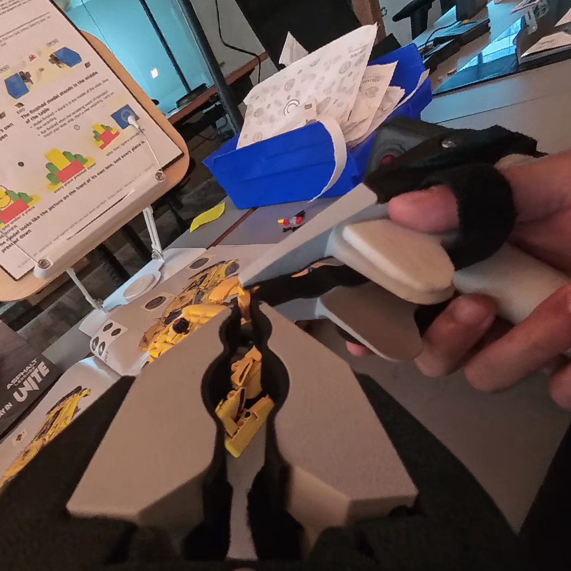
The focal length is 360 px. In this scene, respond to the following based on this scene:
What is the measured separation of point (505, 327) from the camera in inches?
6.55

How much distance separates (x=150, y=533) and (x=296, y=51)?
0.729 metres

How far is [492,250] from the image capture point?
5.85 inches

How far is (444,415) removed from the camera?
0.210 metres

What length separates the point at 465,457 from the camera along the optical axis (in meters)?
0.186

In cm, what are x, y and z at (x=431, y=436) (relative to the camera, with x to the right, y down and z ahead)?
(3.1, 3.4, 7.7)

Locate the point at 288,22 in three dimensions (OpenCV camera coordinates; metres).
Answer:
(-0.007, -0.839, 1.361)

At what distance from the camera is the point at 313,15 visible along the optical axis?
1.425 m

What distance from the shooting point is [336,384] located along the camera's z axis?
0.299ft

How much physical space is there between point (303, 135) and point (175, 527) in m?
0.490

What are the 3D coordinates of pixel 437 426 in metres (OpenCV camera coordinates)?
(0.086, 0.084, 0.206)

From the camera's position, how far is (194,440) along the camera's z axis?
7.1cm

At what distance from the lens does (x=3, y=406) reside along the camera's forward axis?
1.344ft

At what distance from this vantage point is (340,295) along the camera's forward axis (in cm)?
17.7
